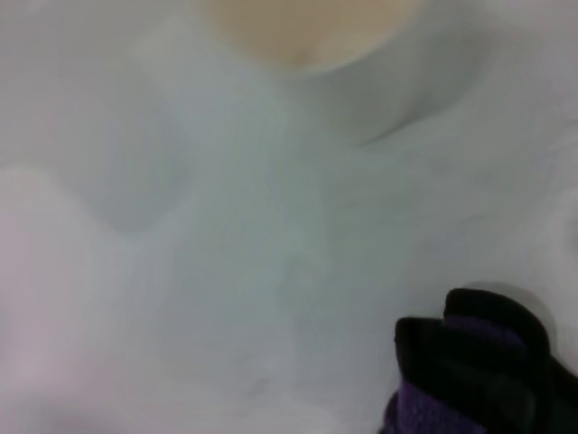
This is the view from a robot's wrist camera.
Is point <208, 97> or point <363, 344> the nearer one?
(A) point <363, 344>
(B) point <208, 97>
(A) point <363, 344>
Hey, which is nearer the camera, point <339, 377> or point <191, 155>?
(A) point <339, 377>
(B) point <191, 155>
(A) point <339, 377>
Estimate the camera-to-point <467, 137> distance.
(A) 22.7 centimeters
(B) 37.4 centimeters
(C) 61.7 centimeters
(A) 22.7 centimeters
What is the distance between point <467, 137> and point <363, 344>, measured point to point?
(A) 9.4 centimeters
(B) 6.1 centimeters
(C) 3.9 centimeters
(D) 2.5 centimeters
(A) 9.4 centimeters
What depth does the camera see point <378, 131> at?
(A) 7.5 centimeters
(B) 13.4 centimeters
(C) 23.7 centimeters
(C) 23.7 centimeters
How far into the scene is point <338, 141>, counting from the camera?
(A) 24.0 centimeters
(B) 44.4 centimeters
(A) 24.0 centimeters
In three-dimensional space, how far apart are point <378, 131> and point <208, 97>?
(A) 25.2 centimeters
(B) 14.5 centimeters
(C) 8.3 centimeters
(C) 8.3 centimeters
